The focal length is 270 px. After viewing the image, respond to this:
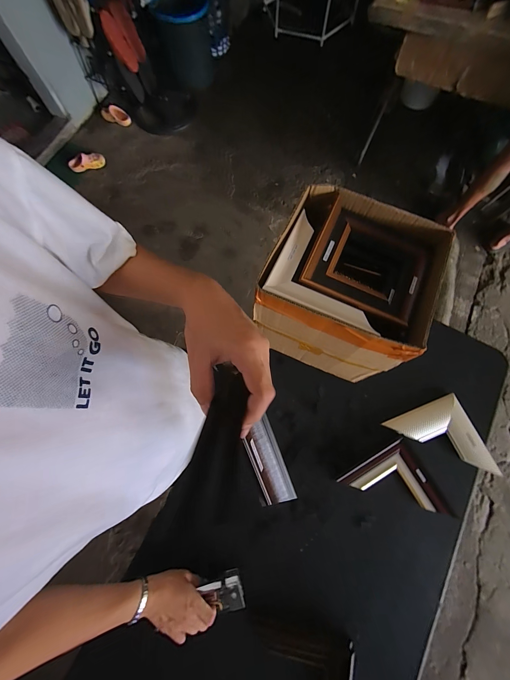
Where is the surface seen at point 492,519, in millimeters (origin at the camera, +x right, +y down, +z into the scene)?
(1073, 804, 1194)

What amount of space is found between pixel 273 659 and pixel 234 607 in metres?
0.107

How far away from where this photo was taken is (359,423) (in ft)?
2.083

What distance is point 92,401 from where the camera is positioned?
256 mm

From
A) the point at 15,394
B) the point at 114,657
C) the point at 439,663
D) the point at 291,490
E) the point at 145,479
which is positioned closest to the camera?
the point at 15,394

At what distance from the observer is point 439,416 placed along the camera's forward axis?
0.637 metres

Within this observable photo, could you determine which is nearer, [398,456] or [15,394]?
[15,394]

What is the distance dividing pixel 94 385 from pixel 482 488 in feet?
5.573

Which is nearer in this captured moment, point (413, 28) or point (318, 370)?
point (318, 370)

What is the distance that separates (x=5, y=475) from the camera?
190mm

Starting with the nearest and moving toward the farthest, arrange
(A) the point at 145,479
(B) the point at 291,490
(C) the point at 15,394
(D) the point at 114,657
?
(C) the point at 15,394, (B) the point at 291,490, (A) the point at 145,479, (D) the point at 114,657

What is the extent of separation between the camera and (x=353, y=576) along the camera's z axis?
56.0 cm

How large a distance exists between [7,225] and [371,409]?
2.281 ft

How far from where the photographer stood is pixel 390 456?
612 millimetres

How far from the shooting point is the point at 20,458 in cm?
19.7

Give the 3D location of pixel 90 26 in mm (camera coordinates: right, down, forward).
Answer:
(-932, -1787, 1514)

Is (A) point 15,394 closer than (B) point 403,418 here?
Yes

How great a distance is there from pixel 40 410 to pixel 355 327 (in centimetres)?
39.1

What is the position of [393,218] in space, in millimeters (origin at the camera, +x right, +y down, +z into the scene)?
(259, -229, 495)

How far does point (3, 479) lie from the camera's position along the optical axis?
18.9 cm

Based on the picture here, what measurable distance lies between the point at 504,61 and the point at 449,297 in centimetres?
99.8

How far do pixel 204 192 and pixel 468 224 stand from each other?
5.666 ft

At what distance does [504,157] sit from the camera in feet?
4.154
